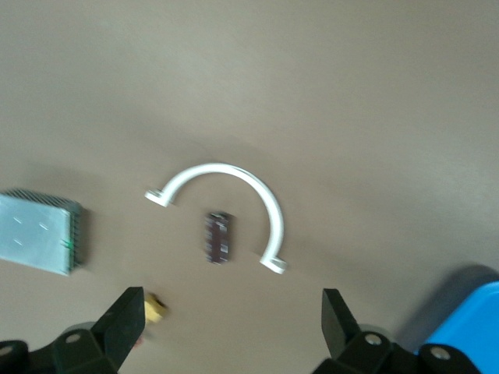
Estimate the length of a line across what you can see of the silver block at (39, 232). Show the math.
Physical size ≈ 10.5 cm
Endpoints: (36, 267), (43, 193)
Apparent size = sqrt((43 - 36)^2 + (267 - 193)^2) = 74 px
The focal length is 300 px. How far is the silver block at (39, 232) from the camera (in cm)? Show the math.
Depth = focal length * physical size / apparent size = 300 * 10.5 / 74 = 42.6 cm
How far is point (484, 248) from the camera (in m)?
0.355
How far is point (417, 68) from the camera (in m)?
0.332
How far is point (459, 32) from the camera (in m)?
0.319
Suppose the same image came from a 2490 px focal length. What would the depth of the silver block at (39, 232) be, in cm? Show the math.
Depth = focal length * physical size / apparent size = 2490 * 10.5 / 74 = 353.3 cm
